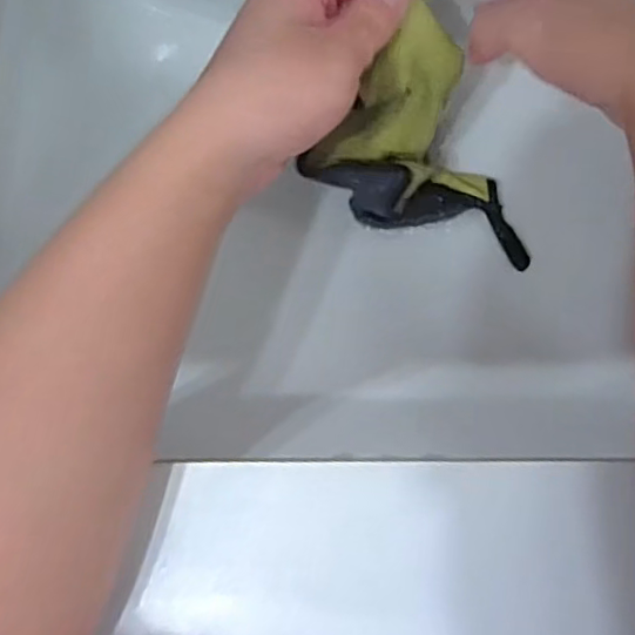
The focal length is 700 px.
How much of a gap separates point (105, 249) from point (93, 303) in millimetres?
21

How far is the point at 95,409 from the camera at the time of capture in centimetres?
27.9

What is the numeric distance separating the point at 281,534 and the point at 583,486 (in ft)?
0.43

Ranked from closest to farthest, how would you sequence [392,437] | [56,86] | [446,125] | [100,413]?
1. [100,413]
2. [392,437]
3. [56,86]
4. [446,125]

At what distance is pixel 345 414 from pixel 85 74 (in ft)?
0.85

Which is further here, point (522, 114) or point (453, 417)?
point (522, 114)

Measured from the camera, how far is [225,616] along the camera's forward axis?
31.6 cm

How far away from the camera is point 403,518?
0.32 m

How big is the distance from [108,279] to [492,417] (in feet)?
0.65

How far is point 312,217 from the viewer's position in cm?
46.8

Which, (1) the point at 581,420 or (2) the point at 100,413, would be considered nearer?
(2) the point at 100,413

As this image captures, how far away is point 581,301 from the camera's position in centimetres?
40.7

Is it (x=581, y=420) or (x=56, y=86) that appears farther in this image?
(x=56, y=86)

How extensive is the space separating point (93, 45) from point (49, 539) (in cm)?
29.5

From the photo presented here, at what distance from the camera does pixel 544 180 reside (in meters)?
0.44

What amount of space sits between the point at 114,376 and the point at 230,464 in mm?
70

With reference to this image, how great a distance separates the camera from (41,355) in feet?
0.89

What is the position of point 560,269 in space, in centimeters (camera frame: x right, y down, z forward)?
(15.0, -3.0, 42.2)

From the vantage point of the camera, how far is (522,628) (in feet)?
1.01

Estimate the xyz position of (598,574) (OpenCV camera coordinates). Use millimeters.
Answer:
(117, 104, 304)

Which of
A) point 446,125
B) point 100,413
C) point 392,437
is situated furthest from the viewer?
point 446,125

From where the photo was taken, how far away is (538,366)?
1.274 ft

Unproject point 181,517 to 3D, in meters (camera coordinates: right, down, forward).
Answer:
(-0.055, 0.080, 0.322)
